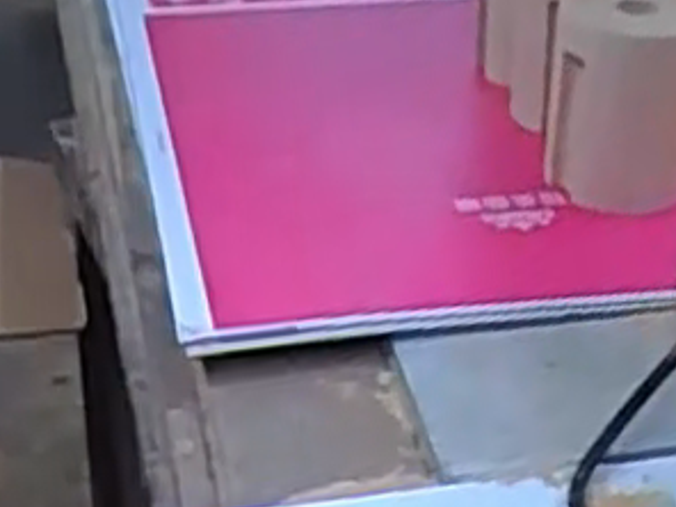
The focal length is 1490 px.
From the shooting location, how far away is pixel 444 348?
683 millimetres

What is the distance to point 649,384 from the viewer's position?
0.630 metres

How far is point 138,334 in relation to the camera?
2.424ft

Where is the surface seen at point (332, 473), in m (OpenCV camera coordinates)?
(-0.002, 0.090, 0.609)

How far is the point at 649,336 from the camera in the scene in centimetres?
67.8

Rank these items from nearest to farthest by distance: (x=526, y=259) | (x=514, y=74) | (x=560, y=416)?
1. (x=560, y=416)
2. (x=526, y=259)
3. (x=514, y=74)

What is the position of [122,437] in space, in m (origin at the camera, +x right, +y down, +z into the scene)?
(-0.140, 0.120, 0.989)

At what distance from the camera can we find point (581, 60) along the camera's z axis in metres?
0.760

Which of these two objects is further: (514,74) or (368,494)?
(514,74)

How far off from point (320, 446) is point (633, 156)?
10.27 inches

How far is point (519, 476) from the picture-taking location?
0.601 meters

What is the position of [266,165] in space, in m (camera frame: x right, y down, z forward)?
(-0.044, -0.054, 0.921)

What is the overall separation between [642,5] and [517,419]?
0.879 ft

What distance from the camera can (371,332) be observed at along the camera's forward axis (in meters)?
0.681

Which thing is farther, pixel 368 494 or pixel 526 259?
pixel 526 259

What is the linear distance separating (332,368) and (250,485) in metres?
0.089

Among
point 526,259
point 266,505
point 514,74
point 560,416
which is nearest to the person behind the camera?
point 266,505

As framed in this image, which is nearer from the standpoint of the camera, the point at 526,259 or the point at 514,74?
the point at 526,259

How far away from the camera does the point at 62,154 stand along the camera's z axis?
40.26 inches

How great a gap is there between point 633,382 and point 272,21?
1.762 feet

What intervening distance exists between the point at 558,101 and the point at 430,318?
181mm

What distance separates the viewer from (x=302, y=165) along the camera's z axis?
0.928 metres

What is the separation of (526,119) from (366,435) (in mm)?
335
